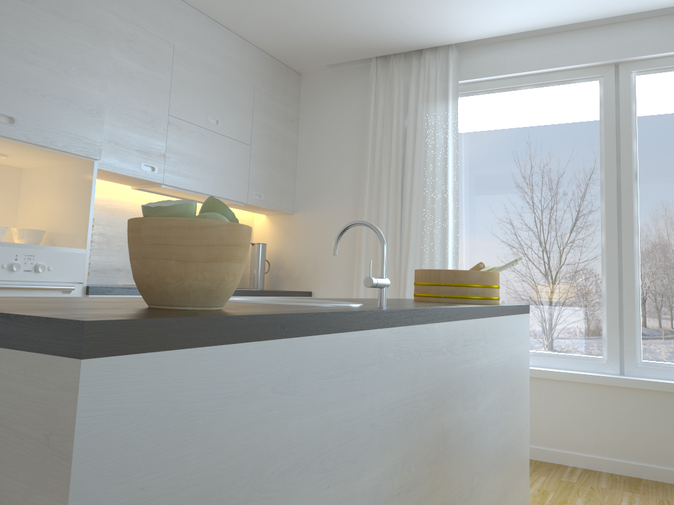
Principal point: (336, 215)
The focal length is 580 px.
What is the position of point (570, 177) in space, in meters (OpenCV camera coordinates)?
(1.50, -0.24, 3.74)

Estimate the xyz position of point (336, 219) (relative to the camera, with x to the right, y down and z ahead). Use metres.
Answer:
(0.00, 0.03, 4.43)

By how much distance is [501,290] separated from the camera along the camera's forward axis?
3861mm

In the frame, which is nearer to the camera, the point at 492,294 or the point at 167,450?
the point at 167,450

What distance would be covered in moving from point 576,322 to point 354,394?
2.89 meters

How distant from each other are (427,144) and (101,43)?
2186mm

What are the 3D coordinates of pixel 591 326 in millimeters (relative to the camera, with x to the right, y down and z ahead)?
(1560, 680, 3572)

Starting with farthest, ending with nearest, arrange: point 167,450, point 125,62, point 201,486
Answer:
1. point 125,62
2. point 201,486
3. point 167,450

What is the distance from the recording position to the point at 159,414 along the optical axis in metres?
0.70

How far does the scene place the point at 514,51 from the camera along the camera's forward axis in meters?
3.93

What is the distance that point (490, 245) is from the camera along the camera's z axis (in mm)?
3935

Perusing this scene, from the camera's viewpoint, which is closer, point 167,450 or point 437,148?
point 167,450

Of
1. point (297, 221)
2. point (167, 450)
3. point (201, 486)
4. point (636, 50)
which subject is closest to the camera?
point (167, 450)

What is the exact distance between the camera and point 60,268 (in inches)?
103

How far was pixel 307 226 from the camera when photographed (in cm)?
455

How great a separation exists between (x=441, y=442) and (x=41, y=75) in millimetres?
2201

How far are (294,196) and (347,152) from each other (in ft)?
1.83

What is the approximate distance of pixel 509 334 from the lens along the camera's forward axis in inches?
91.5

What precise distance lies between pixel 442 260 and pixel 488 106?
3.69 feet

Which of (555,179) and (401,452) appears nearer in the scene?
(401,452)

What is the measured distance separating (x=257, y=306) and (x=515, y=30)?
3264 millimetres

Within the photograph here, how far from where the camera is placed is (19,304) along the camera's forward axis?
2.84ft

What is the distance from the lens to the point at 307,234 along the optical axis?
454 cm
